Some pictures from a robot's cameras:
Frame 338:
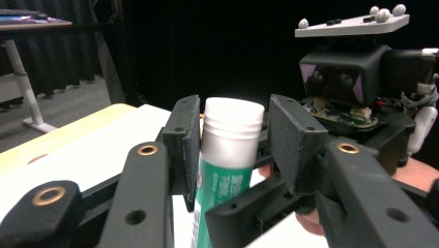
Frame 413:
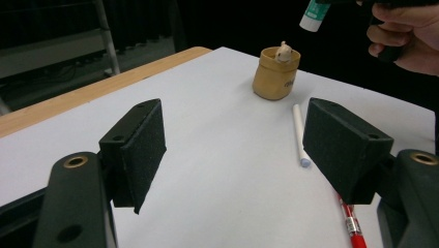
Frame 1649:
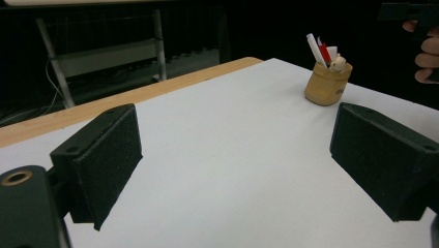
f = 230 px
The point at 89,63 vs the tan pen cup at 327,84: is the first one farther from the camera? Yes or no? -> yes
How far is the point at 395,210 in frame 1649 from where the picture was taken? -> The depth is 0.073 m.
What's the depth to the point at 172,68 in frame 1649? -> It's about 2.352 m away.
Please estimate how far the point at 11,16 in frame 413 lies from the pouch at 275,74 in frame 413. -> About 1.995 m, straight-line.
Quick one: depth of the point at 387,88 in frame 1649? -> It's roughly 0.857 m from the lens.
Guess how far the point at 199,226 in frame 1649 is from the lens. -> Somewhere near 0.242 m.
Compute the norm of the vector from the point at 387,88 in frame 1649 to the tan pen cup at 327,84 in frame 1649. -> Estimated: 0.597 m.
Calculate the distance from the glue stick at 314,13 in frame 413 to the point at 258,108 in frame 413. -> It comes to 0.173 m.
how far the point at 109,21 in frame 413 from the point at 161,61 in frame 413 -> Estimated: 1.913 m.
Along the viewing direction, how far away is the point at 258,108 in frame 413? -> That's 0.406 m.
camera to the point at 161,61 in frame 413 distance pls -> The camera is 0.598 m from the point at 161,61 in frame 413.
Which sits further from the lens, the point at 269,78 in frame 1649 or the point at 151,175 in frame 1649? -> The point at 269,78 in frame 1649, it's more distant.
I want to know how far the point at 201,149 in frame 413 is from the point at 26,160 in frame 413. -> About 0.226 m.
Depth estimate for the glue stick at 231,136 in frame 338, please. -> The camera is 0.100 m from the glue stick at 231,136 in frame 338.
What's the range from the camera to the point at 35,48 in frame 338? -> The point at 35,48 in frame 338 sits about 1.829 m away.
